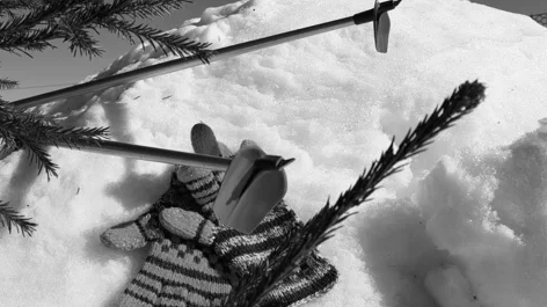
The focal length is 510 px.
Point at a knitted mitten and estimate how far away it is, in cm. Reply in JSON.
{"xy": [252, 242], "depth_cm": 61.6}
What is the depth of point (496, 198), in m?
0.557
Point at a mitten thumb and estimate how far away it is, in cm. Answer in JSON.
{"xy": [131, 234], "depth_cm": 60.5}
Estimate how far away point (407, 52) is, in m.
0.956
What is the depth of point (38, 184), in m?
0.686
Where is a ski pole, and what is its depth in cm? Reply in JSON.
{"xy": [195, 60], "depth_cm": 68.7}
